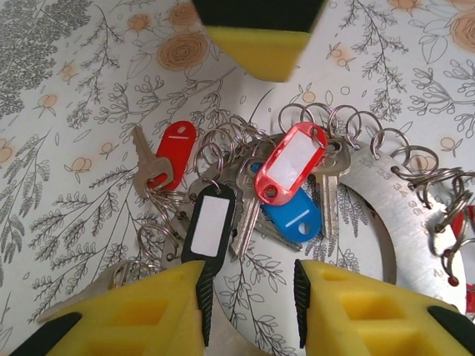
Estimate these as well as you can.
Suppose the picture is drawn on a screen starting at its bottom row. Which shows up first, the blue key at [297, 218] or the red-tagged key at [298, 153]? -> The blue key
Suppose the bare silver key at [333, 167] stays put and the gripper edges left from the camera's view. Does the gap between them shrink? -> No
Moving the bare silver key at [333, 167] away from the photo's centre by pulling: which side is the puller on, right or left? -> Right
